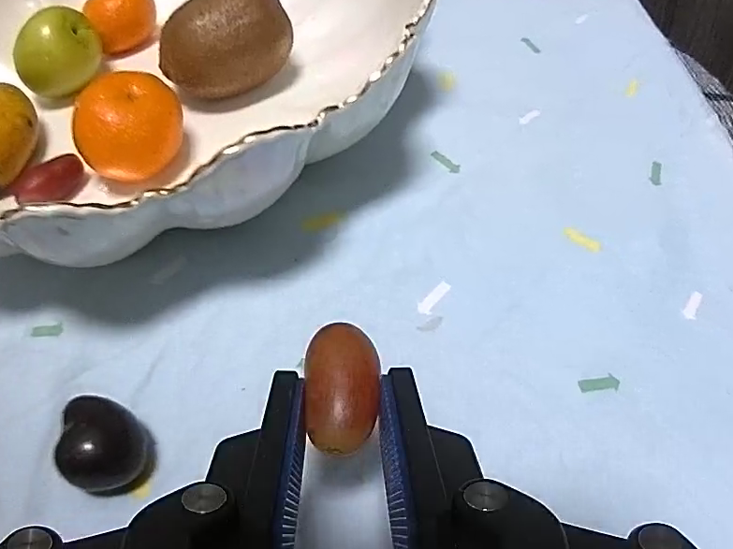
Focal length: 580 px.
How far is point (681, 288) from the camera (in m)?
0.183
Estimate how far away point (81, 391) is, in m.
0.174
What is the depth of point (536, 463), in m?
0.149
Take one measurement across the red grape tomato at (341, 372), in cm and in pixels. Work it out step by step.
Real span ≈ 2.9 cm
Edges: (336, 456), (345, 323)
Span in the image = √((345 - 336)² + (456 - 323)²) = 133 px
